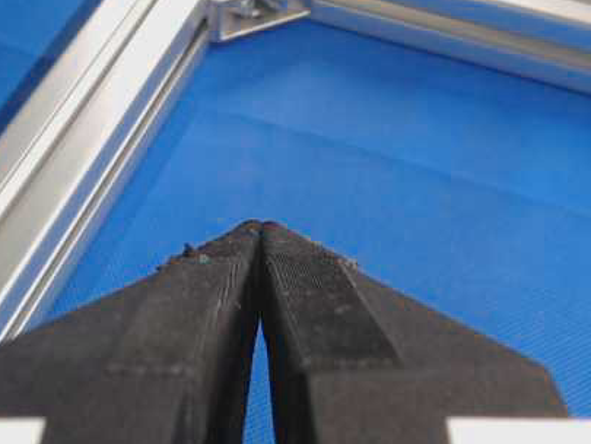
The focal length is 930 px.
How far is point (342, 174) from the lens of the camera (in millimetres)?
300

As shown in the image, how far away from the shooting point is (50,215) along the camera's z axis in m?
0.25

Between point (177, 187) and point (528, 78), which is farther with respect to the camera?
point (528, 78)

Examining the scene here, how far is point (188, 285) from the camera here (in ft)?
0.35

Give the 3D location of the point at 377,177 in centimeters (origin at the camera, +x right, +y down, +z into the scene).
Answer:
(2.6, -1.4, 30.0)

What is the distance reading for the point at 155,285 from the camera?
0.350 ft

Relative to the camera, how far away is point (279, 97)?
12.60 inches

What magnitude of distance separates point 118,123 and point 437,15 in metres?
0.13

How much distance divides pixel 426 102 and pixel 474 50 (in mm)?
27

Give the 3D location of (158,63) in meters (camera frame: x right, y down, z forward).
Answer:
(-0.044, -0.051, 0.294)

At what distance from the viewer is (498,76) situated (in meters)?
0.33

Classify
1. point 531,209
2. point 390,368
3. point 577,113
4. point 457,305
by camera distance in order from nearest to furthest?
point 390,368
point 457,305
point 531,209
point 577,113

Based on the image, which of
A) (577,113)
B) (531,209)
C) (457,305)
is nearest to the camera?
(457,305)

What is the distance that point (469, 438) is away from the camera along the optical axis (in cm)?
6.9

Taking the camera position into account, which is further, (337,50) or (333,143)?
(337,50)

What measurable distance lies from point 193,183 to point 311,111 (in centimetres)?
5.1

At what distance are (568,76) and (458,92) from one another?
37 millimetres

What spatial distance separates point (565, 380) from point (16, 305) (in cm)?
15.0

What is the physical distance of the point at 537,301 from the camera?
0.27 metres

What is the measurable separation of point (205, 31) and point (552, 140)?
126 millimetres

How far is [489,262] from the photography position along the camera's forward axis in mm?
281

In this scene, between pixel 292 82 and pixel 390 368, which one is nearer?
pixel 390 368

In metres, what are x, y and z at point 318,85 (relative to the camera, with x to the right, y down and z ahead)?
(0.008, -0.048, 0.325)
